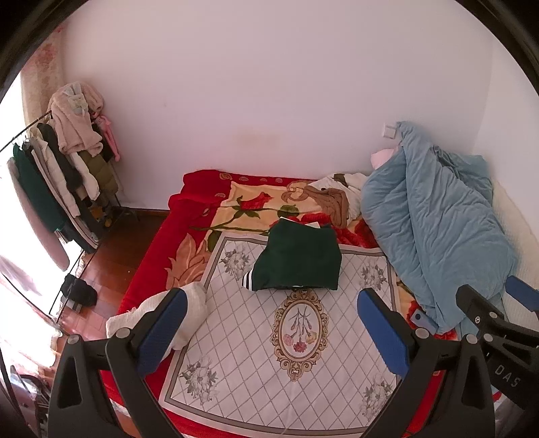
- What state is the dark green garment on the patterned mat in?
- It is folded into a compact bundle.
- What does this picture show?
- Two dark robot grippers reach over a pale patterned mat with a dark green garment on it, with a red floral blanket, light blue bedding and a rack of hanging clothes around it.
- The dark green sweater at <298, 257> less wide than 20 inches?
- Yes.
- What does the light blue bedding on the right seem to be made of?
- Soft fabric
